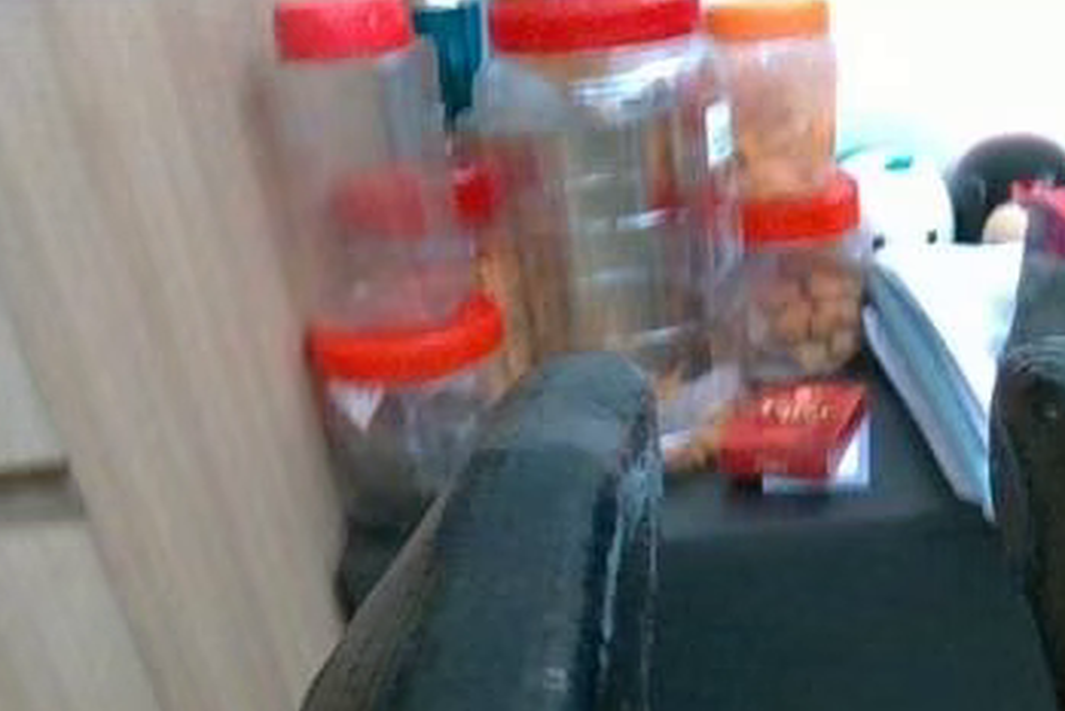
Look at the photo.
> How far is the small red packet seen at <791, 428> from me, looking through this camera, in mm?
700 mm or so.
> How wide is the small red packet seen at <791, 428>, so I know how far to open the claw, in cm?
About 7.6 cm across.
